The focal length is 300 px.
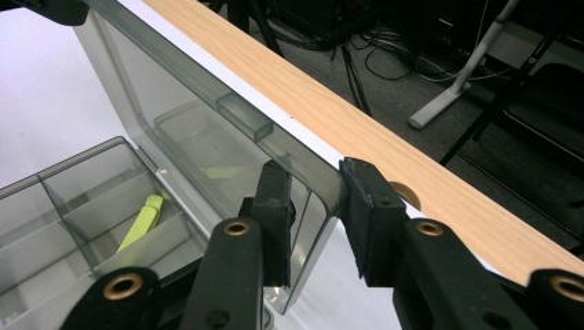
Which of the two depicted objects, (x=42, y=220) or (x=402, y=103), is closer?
(x=42, y=220)

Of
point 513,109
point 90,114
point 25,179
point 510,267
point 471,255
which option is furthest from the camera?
point 513,109

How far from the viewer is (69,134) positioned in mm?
300

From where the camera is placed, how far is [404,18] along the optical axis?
1.60 m

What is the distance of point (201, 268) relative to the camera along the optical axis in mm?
56

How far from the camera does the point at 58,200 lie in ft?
0.75

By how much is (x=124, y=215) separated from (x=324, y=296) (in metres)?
0.17

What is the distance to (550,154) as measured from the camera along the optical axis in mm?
800

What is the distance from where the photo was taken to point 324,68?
1.54m

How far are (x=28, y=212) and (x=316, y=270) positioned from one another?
0.23 meters

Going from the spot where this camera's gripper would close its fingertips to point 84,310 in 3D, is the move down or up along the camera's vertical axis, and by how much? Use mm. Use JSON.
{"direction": "down", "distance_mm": 18}

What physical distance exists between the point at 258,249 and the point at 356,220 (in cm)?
3.4

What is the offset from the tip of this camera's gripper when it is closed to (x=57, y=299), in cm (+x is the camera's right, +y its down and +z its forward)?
(-14.7, 7.3, 6.3)

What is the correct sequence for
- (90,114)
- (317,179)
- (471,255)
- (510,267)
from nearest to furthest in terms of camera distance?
(471,255), (317,179), (510,267), (90,114)

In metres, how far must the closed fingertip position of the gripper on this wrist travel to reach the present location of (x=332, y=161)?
0.20

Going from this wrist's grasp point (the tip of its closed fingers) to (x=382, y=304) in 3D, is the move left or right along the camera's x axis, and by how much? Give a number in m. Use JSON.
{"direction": "right", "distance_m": 0.061}

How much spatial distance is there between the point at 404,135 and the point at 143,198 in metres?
1.23

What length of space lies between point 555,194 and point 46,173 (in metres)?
1.60

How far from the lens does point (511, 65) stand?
1274 mm

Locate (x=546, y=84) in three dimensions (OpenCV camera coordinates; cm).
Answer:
(74.2, -23.4, 86.6)

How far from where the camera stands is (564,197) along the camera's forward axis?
120.1cm

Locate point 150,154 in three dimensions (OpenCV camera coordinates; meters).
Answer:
(-0.118, -0.008, 0.250)

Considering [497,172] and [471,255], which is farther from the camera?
[497,172]

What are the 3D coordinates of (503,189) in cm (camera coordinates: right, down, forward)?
(84.3, 9.8, 118.2)

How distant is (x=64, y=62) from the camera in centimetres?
36.5

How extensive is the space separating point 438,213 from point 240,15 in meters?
1.25

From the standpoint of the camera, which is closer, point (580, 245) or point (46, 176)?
point (46, 176)
